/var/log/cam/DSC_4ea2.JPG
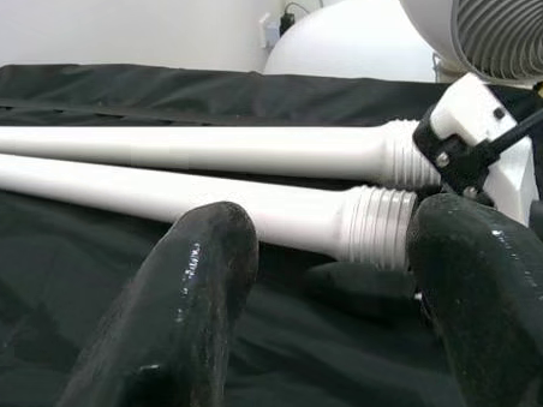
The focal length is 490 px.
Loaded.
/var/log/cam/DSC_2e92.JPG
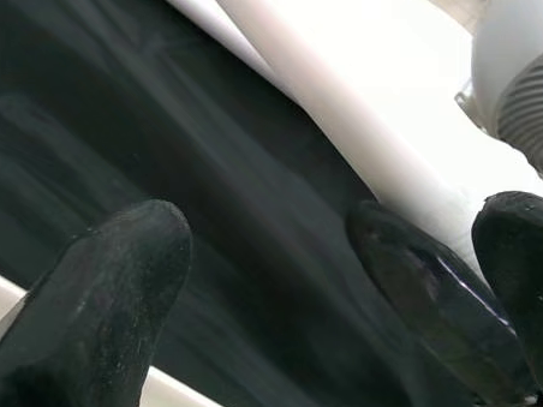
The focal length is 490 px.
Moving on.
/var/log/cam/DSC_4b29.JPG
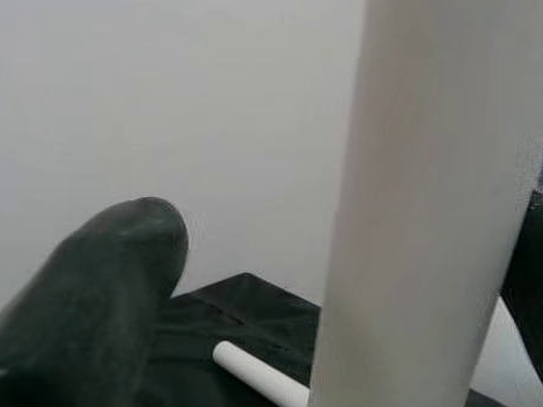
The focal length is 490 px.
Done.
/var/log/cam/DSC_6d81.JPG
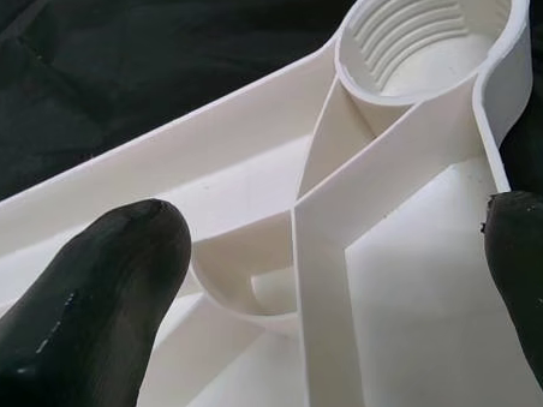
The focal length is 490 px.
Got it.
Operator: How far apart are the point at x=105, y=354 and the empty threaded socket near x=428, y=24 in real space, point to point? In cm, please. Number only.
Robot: 14.5
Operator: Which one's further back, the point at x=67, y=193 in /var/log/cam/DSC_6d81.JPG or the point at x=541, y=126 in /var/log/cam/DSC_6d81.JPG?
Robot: point at x=67, y=193 in /var/log/cam/DSC_6d81.JPG
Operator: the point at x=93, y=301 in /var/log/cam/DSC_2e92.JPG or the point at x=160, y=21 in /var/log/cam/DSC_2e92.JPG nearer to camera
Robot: point at x=93, y=301 in /var/log/cam/DSC_2e92.JPG
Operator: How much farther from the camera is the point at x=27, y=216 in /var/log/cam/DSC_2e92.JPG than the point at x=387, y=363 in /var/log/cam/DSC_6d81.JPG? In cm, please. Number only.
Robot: 4.8
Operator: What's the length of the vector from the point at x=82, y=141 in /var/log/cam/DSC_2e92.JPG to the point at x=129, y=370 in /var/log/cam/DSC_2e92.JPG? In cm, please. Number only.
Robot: 17.0
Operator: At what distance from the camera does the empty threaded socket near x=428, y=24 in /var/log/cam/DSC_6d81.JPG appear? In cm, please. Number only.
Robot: 16.1
